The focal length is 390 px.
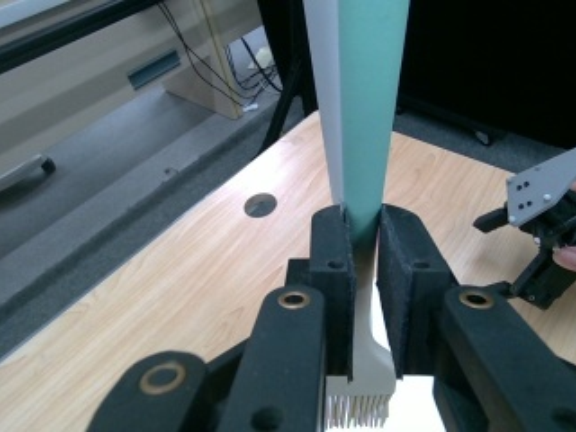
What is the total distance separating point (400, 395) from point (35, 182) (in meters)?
1.846

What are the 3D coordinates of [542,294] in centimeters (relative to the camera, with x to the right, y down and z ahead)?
(23.4, 7.2, 33.8)

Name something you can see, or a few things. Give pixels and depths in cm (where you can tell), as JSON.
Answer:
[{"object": "bristles", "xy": [355, 407]}, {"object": "teal handle", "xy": [369, 108], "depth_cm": 7.6}]

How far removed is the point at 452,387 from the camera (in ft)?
0.222

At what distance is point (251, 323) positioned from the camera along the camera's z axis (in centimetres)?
46.1

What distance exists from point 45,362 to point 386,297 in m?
0.512

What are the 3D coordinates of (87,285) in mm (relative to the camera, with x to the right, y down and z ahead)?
(-653, 227, 1336)

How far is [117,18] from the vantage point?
100.0 cm

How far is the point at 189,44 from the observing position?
151.2cm

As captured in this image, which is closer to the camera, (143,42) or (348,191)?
(348,191)

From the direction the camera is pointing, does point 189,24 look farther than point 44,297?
Yes

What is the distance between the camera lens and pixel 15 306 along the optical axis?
132.0 cm

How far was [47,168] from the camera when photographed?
5.810ft

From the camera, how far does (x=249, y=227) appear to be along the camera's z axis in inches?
22.08

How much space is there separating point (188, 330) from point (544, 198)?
397 millimetres

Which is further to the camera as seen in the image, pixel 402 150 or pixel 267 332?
pixel 402 150

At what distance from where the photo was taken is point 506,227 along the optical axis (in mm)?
477

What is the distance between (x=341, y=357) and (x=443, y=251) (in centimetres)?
43.5
